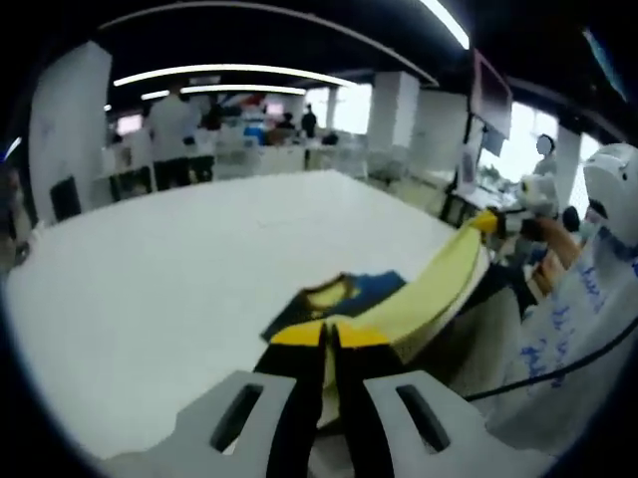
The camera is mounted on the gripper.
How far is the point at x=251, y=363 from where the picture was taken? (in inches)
about 11.3 inches
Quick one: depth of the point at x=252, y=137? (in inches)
about 69.5 inches
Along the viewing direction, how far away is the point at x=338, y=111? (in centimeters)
about 505.1 centimeters
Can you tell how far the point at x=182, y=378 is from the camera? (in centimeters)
about 22.3 centimeters
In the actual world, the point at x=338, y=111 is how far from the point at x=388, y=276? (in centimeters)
about 569.7 centimeters
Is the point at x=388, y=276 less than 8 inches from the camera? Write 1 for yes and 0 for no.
0
